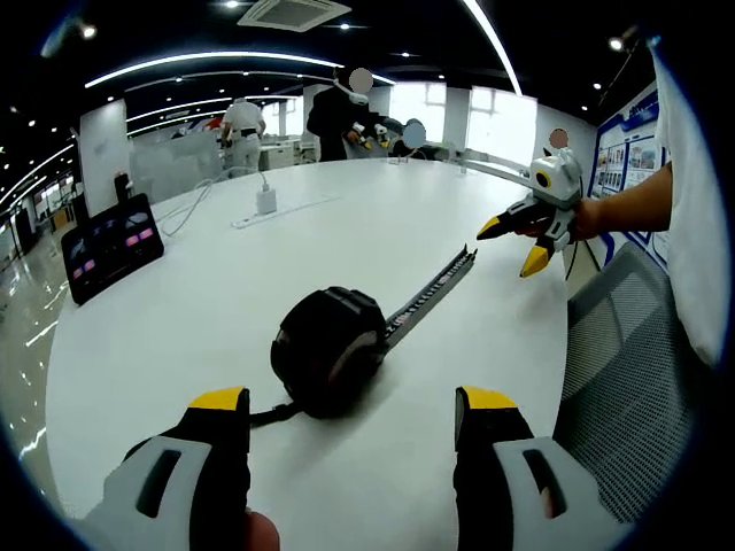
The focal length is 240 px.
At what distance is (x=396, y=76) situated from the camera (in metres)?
4.073

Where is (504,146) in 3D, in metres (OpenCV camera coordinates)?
(2.917, -2.711, 3.735)

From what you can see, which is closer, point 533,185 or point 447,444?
point 447,444

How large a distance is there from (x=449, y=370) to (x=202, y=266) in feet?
1.179

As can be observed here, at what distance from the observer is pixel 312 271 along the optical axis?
0.321 meters

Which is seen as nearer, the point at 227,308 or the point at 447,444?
the point at 447,444

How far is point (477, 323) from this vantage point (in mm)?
250

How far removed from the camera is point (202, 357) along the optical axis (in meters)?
0.188

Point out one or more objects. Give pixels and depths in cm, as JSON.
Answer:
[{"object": "case", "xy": [330, 348], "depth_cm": 13.0}]

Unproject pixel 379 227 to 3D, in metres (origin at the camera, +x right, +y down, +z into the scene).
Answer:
(0.035, -0.100, 0.458)

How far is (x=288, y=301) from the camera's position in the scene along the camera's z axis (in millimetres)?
267

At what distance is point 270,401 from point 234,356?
0.200 ft

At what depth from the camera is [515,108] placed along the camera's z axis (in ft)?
10.523

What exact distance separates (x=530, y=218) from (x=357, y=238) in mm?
285

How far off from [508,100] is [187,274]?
5.676 m

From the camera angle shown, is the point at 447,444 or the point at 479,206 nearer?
the point at 447,444

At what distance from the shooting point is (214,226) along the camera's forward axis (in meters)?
0.448

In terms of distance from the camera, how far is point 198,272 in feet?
0.995
